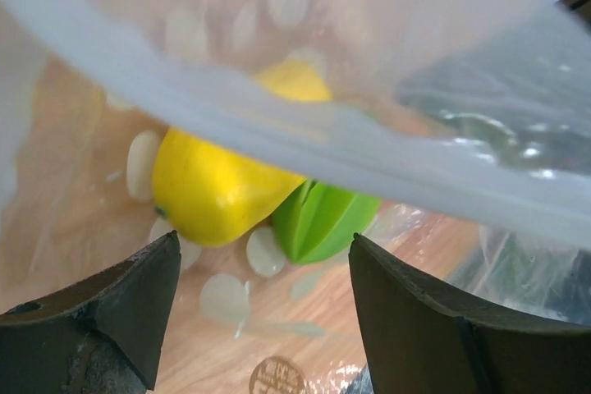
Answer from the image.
Quick one: fingertip distance to the round brown stamp @ (277, 377)?
A: 5.0 inches
B: 8.3 inches
C: 13.6 inches
D: 22.5 inches

A

Does the hand's line of travel pass the green fruit @ (323, 213) at a distance of 1.1 inches or less?
A: No
B: Yes

A

Would the green fruit @ (323, 213) remain out ahead of the end effector after it moves 0.7 inches forward?
A: Yes
B: No

A

